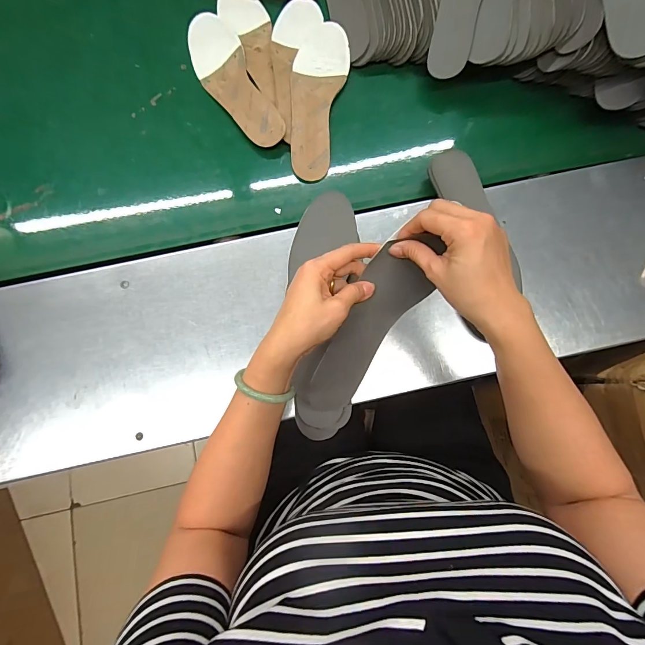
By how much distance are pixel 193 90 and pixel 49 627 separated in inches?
55.42

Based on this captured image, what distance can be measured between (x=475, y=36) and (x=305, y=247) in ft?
1.278

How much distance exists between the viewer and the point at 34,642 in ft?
3.180

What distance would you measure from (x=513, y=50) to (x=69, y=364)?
719mm

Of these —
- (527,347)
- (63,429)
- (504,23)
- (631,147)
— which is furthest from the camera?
(631,147)

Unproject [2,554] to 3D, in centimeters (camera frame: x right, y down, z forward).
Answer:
(-87.8, 63.7, 99.9)

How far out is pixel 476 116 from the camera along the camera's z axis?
0.549 metres

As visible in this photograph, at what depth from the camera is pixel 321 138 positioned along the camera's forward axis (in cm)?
53.2

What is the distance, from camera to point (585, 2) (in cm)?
46.5

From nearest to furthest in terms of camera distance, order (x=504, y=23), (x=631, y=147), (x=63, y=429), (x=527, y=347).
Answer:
(x=527, y=347) < (x=63, y=429) < (x=504, y=23) < (x=631, y=147)

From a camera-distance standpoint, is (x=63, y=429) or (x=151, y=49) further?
(x=151, y=49)

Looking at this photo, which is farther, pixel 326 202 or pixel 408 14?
pixel 408 14

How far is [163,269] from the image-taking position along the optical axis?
0.488 metres

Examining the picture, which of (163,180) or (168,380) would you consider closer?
(168,380)

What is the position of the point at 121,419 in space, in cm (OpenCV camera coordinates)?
(-24.7, 11.9, 44.8)

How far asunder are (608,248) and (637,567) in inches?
15.20

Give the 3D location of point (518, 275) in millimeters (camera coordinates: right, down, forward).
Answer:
(252, -60, 469)

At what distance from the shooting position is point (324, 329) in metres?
0.327

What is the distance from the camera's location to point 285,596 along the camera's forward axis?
23.4cm

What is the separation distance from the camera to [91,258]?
508 mm

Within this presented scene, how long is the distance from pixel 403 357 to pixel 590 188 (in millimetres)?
359

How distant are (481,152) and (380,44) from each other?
222mm

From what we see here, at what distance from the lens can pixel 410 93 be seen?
55.9 centimetres
